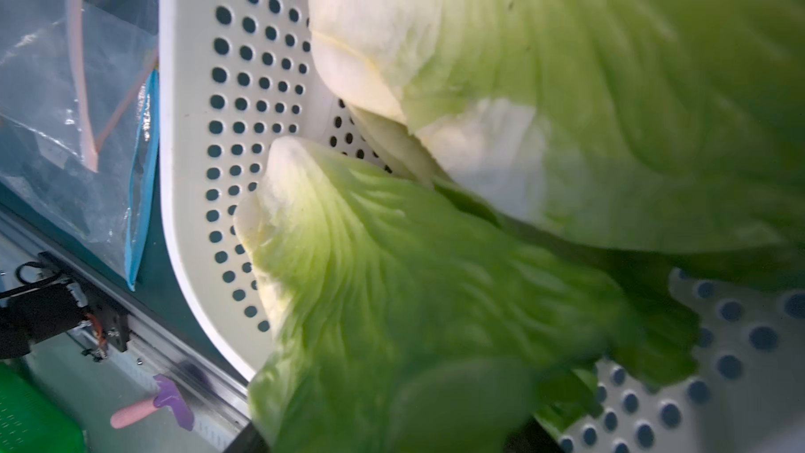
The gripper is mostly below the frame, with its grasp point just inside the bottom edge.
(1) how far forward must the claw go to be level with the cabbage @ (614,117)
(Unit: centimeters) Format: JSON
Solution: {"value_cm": 0.6}
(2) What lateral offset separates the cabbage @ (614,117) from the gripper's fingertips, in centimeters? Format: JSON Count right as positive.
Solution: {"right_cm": 4.9}
